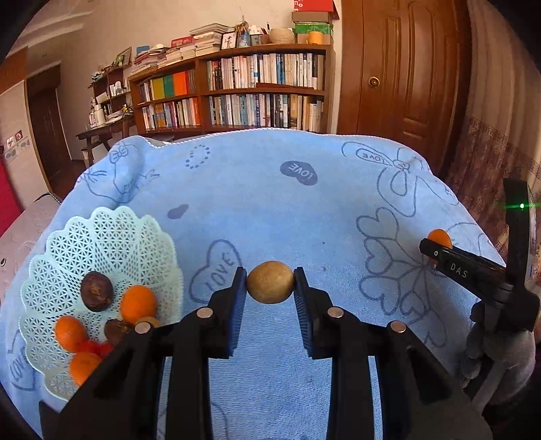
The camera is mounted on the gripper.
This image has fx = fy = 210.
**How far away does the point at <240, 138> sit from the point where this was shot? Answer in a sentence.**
The range from the camera to the point at <240, 138> is 16.7 inches.

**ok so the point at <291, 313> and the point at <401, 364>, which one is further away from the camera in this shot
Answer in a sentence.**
Given the point at <291, 313> and the point at <401, 364>, the farther one from the lens is the point at <291, 313>.

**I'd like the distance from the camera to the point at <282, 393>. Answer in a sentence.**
The point at <282, 393> appears at a camera distance of 4.8 inches.

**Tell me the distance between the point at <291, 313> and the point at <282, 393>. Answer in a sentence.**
Between the point at <291, 313> and the point at <282, 393>, the distance is 3.0 inches.

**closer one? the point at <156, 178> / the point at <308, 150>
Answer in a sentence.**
For the point at <156, 178> versus the point at <308, 150>, closer to the camera is the point at <156, 178>.

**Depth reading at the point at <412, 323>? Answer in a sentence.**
Seen from the camera, the point at <412, 323> lies at a depth of 6.1 inches.

